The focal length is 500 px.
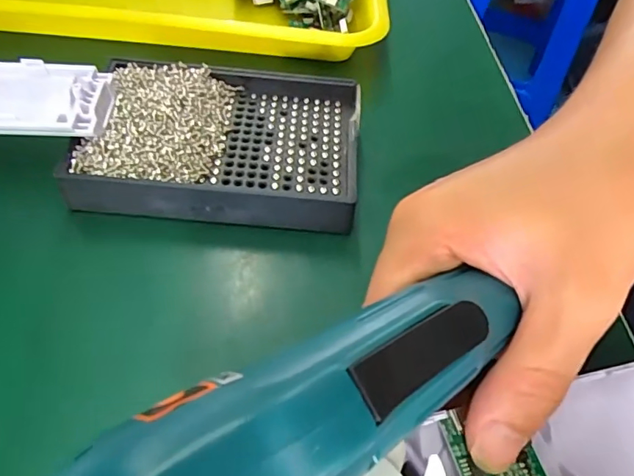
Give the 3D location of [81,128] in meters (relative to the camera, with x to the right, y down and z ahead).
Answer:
(-0.107, -0.050, 0.223)

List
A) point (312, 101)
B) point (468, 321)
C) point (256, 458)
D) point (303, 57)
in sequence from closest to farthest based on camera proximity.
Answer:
point (256, 458) → point (468, 321) → point (312, 101) → point (303, 57)

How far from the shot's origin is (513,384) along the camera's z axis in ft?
0.49

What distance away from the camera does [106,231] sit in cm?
23.6

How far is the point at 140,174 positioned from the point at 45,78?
7.1 cm

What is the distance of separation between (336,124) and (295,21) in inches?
4.35

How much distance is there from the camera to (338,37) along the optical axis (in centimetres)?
29.3

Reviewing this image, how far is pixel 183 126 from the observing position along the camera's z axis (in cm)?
24.9

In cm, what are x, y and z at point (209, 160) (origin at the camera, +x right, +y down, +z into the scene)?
(-5.3, -3.8, 24.4)

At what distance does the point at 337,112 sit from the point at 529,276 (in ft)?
0.50

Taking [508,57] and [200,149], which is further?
[508,57]

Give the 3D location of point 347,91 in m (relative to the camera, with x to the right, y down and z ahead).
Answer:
(0.017, -0.082, 0.278)

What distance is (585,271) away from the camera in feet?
0.49

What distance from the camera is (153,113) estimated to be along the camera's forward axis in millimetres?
246

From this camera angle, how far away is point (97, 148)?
0.754 ft

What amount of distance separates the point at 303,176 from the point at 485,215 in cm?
10.7

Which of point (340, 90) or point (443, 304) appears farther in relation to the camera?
point (340, 90)

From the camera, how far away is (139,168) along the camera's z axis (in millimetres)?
229

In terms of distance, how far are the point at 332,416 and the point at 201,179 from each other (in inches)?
6.62

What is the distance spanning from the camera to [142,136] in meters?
0.24

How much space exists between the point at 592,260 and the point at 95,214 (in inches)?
8.20

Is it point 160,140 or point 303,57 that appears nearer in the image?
point 160,140

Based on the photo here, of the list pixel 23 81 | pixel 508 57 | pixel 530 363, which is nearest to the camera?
pixel 530 363
